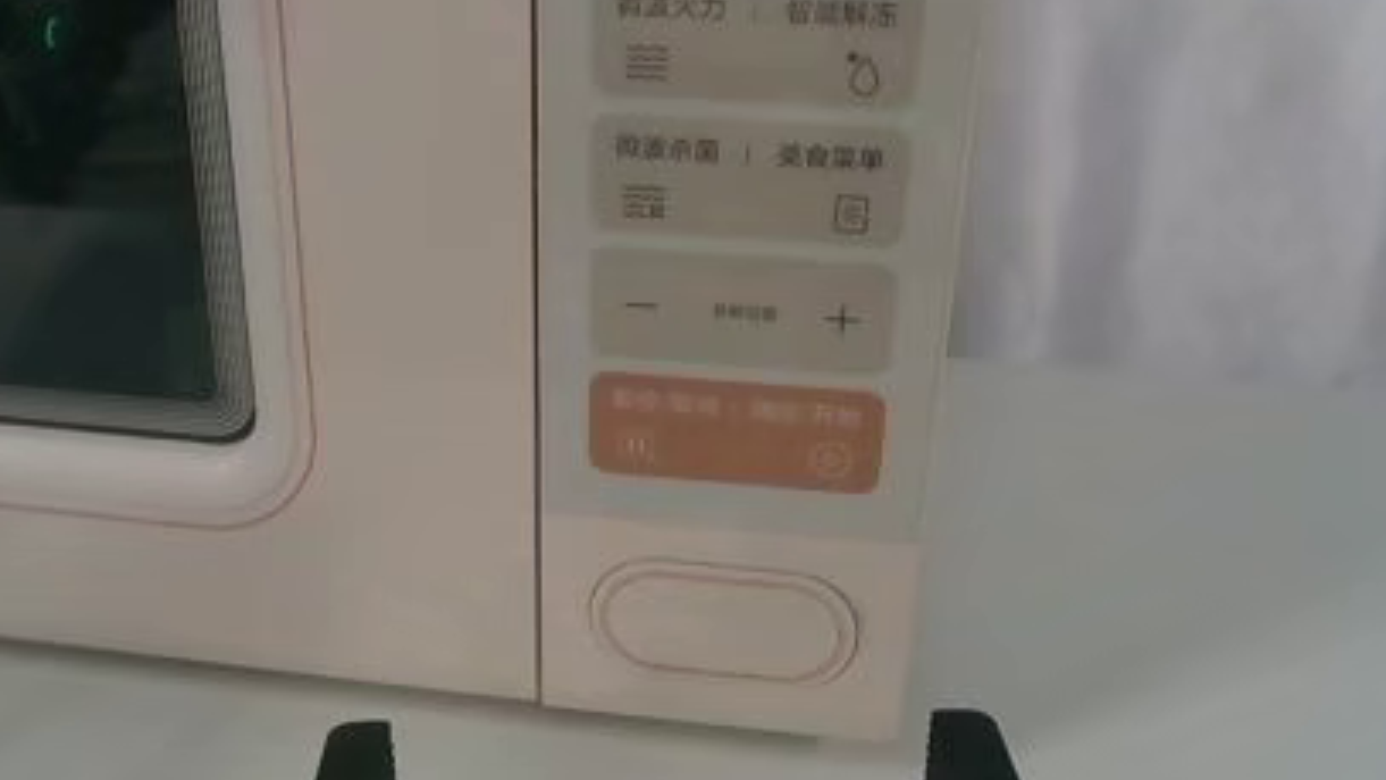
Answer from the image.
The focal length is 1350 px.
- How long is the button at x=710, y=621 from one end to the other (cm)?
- I'd say 5.8 cm.
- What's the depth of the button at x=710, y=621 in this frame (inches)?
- About 11.4 in from the camera.
